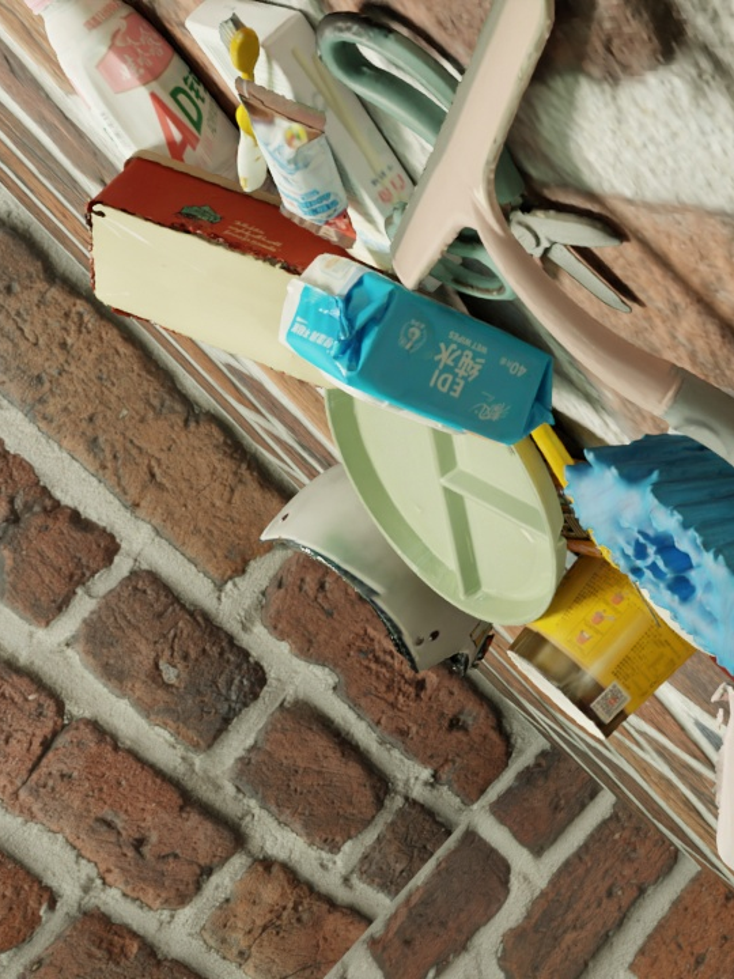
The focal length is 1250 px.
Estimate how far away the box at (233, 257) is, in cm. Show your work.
Endpoints: (94, 291), (331, 381)
Physical span ≈ 15.0 cm
Apparent span = √((331 - 94)² + (381 - 291)²) = 254 px
Depth = focal length · physical span / apparent span = 1250 · 15.0 / 254 = 73.8 cm
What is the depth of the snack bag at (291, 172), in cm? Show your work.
Endpoints: (236, 80), (351, 246)
Physical span ≈ 9.5 cm
Apparent span = √((351 - 236)² + (246 - 80)²) = 202 px
Depth = focal length · physical span / apparent span = 1250 · 9.5 / 202 = 58.8 cm
